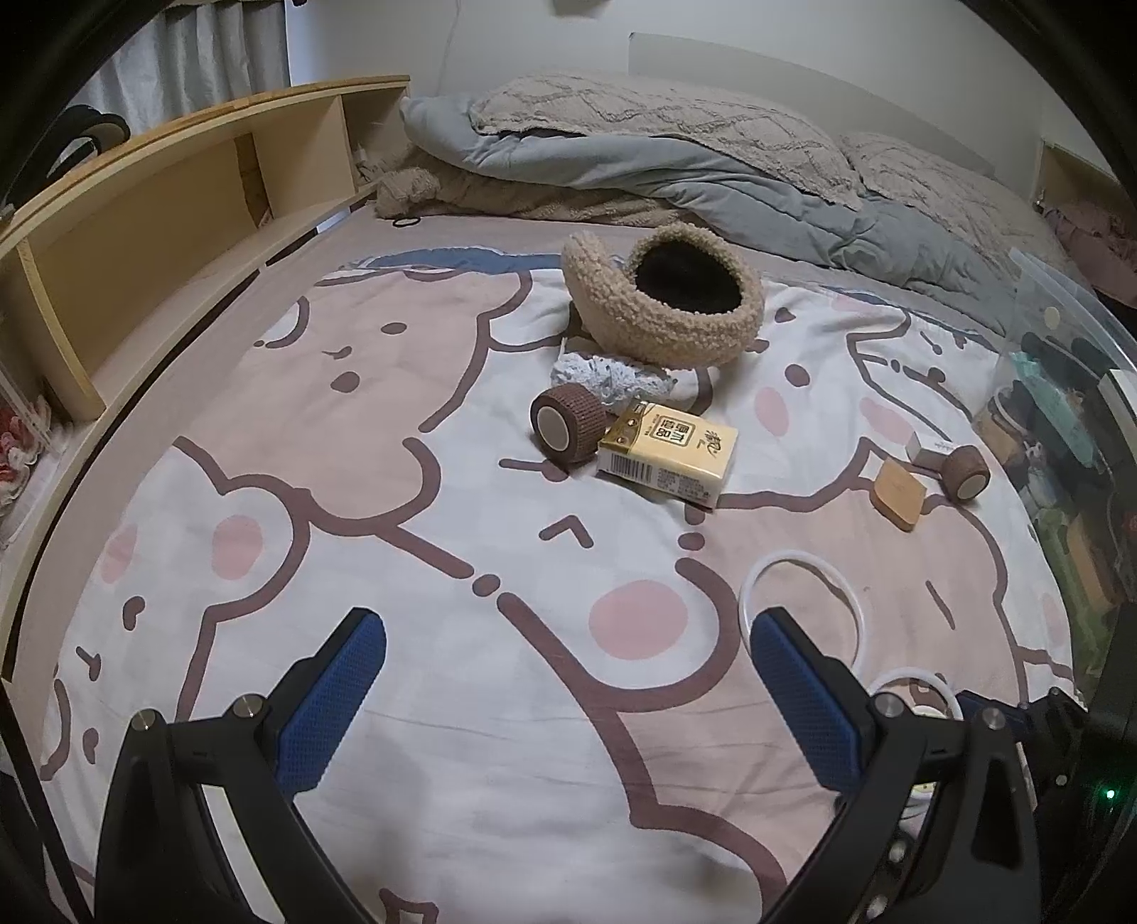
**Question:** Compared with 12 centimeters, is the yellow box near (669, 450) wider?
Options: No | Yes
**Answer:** No

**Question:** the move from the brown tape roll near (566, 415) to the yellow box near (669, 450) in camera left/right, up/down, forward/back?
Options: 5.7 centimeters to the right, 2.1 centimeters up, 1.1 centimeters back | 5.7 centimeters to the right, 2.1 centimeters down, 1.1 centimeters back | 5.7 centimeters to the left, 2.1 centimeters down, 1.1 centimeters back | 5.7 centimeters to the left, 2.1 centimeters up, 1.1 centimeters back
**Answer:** 5.7 centimeters to the right, 2.1 centimeters down, 1.1 centimeters back

